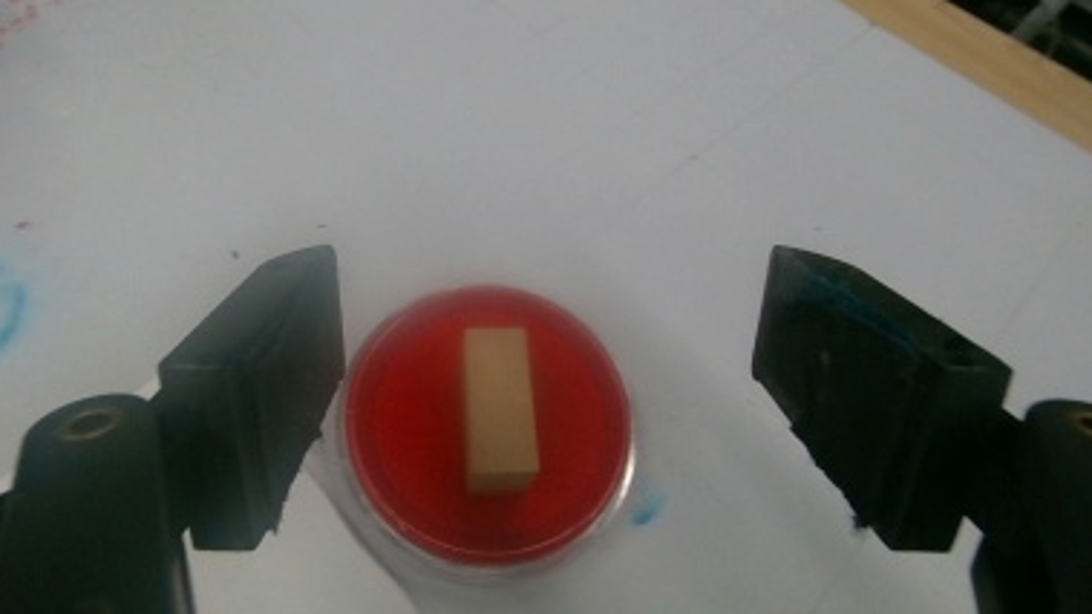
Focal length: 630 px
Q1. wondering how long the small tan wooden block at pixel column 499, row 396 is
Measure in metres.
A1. 0.037 metres

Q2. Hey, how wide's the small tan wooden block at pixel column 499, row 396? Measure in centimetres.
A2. 1.6 centimetres

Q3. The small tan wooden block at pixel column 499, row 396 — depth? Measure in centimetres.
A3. 14.5 centimetres

